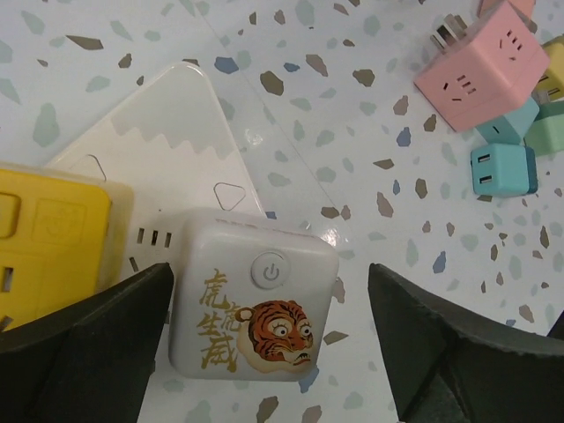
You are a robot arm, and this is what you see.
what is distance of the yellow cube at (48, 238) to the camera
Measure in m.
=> about 0.100 m
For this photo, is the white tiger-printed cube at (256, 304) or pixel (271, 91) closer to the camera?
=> the white tiger-printed cube at (256, 304)
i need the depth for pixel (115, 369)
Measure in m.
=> about 0.099 m
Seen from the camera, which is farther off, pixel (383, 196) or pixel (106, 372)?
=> pixel (383, 196)
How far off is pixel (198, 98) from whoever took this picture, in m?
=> about 0.168 m
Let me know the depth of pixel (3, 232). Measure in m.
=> about 0.095 m
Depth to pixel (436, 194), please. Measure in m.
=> about 0.276 m
